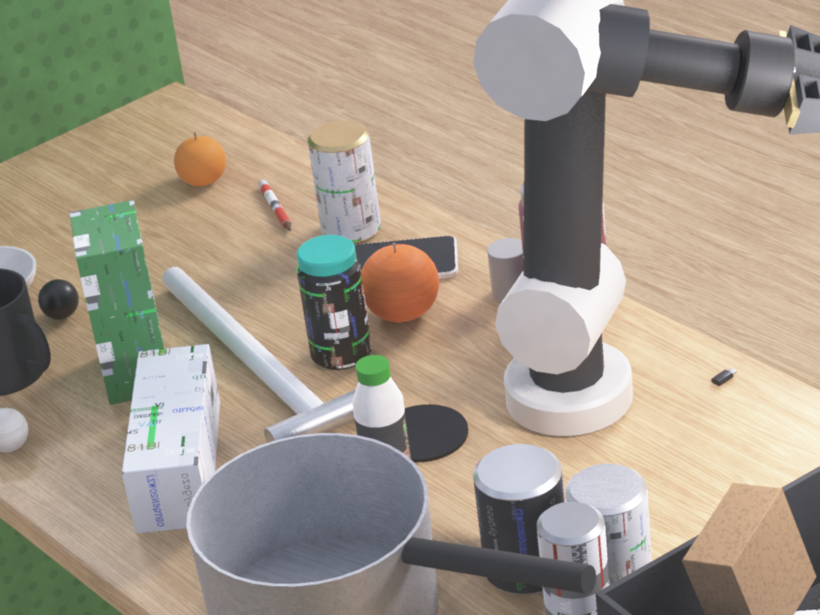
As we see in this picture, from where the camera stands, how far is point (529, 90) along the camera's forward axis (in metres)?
1.642

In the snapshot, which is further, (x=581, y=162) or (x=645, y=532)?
(x=581, y=162)

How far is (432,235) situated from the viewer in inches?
90.84

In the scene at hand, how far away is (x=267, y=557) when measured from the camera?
1.872 meters

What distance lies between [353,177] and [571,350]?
0.433 metres

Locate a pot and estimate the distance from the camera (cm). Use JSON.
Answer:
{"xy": [336, 532], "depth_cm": 188.2}

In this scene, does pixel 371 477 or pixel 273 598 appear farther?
pixel 371 477

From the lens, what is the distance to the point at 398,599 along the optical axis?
1.711m

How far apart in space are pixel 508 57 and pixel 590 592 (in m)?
0.424

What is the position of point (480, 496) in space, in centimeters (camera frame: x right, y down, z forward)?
(5.9, 15.6, 175.9)

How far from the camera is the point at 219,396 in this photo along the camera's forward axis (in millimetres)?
2082

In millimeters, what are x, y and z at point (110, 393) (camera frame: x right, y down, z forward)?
(-295, 85, 2096)

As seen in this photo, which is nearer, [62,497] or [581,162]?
[581,162]

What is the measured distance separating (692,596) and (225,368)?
637mm

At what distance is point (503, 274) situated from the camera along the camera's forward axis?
2160mm

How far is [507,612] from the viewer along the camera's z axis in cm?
178.4

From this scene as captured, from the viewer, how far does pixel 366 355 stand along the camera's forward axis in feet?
6.929

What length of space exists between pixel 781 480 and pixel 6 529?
1233 millimetres

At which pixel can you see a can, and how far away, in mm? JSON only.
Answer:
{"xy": [516, 502], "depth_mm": 1740}
